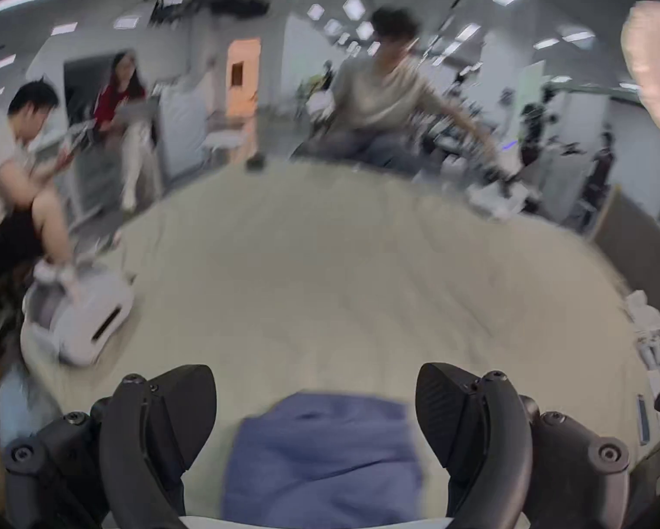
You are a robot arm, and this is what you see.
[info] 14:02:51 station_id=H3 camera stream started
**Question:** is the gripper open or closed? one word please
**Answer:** open

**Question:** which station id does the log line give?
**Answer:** station H3

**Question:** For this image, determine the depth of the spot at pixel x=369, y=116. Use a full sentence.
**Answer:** Looking through the camera, the spot at pixel x=369, y=116 is about 1.17 m away.

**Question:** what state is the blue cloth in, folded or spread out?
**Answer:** the blue cloth is folded up.

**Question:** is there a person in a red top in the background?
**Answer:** yes, someone in a red top is standing at the back left.

